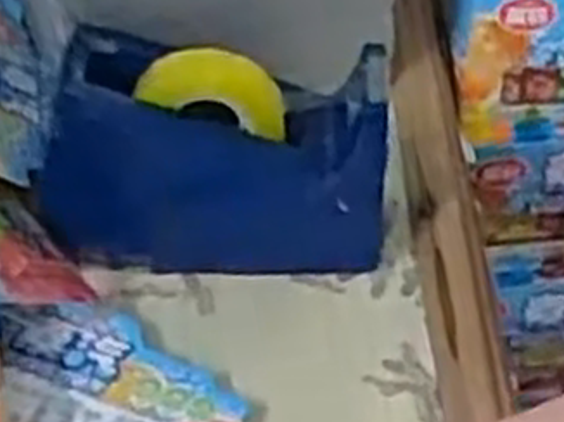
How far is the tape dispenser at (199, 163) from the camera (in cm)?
51.8
